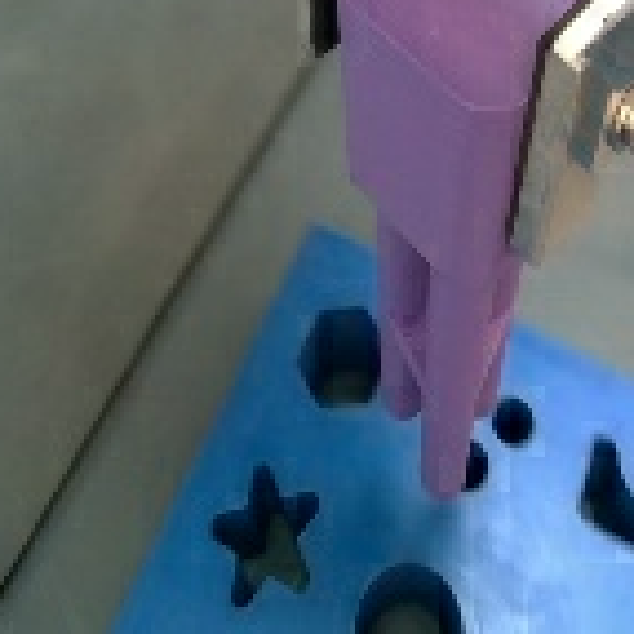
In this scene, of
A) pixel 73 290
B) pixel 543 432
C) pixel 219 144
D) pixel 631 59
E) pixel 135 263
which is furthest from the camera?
pixel 219 144

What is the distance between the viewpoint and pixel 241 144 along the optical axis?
0.434 meters

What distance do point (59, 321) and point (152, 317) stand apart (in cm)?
5.4

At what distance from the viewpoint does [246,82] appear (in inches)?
17.07

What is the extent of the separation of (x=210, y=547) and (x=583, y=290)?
22.7 centimetres

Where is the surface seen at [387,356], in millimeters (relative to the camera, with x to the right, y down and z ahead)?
(24, 10, 235)

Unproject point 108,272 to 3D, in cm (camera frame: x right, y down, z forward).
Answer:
(-10.8, -1.8, 37.4)

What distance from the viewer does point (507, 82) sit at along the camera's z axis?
122 millimetres

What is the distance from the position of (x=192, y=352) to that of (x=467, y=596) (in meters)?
0.185

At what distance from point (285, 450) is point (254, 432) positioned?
0.016 metres

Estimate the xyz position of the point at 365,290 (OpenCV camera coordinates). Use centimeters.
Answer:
(2.4, -1.0, 33.8)

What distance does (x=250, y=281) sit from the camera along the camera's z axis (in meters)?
0.407

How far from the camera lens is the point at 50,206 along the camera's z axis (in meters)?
0.349

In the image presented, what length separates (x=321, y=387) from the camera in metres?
0.365

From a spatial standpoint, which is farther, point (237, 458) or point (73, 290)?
point (73, 290)

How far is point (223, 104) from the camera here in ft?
1.384

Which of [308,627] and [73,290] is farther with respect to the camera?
[73,290]

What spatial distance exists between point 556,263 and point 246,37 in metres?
0.215

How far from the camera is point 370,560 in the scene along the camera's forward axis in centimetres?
28.7

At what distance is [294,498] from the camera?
30.3 centimetres

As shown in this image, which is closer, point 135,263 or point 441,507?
point 441,507

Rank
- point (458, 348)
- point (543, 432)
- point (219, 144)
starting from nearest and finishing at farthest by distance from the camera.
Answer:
point (458, 348) < point (543, 432) < point (219, 144)
